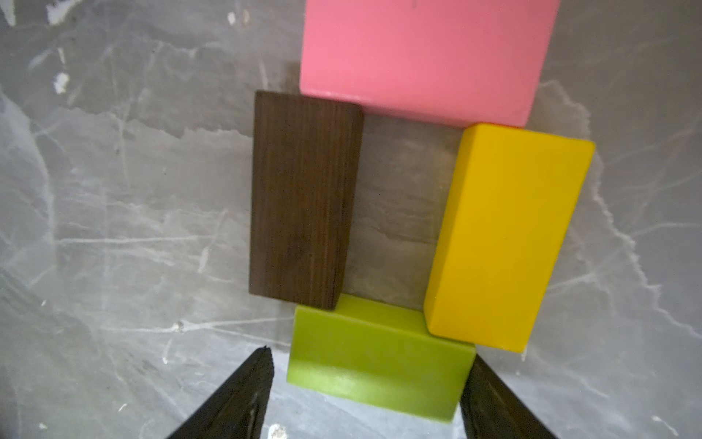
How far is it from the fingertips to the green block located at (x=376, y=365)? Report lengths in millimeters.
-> 21 mm
